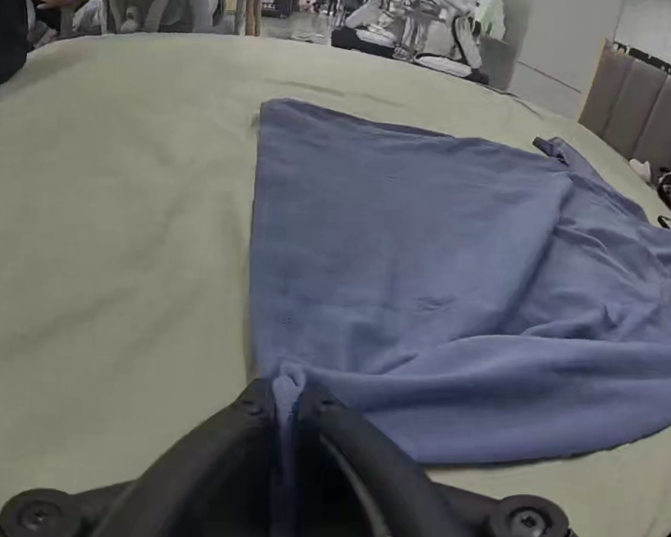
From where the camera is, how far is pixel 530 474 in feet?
0.410

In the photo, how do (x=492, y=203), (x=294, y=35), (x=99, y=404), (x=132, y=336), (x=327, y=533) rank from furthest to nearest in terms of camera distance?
(x=294, y=35)
(x=492, y=203)
(x=132, y=336)
(x=99, y=404)
(x=327, y=533)

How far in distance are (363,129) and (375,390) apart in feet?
0.962

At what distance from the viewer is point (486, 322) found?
0.176 metres

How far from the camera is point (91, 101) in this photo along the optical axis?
0.311 m

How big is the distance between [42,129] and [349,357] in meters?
0.386

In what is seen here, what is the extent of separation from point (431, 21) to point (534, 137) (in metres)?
3.287

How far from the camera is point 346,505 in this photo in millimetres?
69

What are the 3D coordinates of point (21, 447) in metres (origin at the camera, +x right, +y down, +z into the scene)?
(-0.120, 0.077, 0.082)

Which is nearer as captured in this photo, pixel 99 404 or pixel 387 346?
pixel 99 404

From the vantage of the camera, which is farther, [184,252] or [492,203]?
[492,203]

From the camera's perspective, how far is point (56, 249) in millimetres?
153

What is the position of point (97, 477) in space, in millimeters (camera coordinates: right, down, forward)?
(-84, 81, 89)

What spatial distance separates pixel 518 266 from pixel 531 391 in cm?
11.0

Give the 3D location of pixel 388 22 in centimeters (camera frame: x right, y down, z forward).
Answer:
(71.1, -275.3, 315.9)

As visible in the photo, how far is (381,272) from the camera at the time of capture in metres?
0.198

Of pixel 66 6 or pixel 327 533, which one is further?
pixel 66 6

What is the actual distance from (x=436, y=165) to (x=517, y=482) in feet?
0.927

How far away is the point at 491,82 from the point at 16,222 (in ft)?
12.575

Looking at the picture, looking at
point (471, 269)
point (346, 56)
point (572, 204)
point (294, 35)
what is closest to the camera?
point (471, 269)

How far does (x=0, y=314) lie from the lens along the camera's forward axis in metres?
0.114

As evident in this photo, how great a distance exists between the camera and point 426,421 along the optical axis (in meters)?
0.132

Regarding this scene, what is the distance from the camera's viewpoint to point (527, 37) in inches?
89.95
